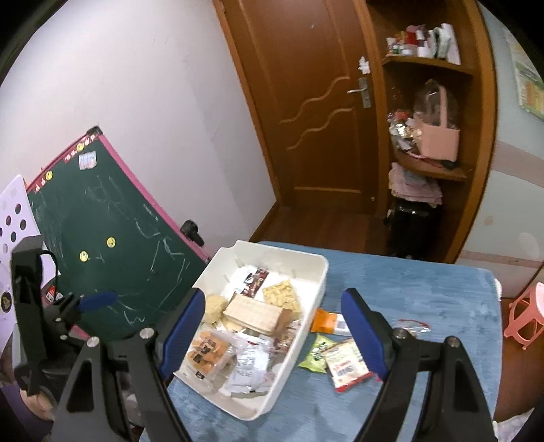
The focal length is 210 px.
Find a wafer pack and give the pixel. (254, 314)
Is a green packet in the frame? yep
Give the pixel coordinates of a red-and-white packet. (347, 365)
